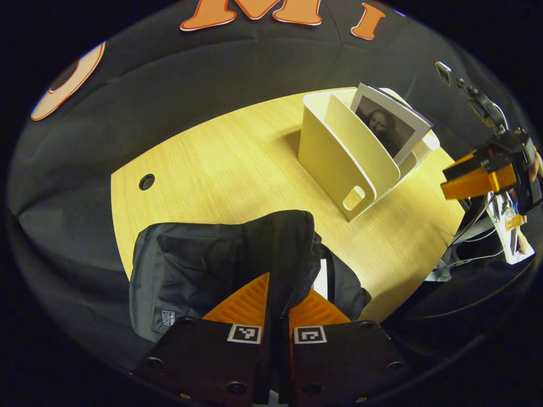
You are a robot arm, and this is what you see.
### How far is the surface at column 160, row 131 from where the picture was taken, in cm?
around 43.5 cm

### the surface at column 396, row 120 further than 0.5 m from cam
no

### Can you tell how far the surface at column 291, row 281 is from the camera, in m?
around 0.108 m

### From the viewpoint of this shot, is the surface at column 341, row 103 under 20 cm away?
no

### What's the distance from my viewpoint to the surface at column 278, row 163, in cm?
around 44.4 cm

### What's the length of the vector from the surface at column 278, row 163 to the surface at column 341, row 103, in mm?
around 225 mm

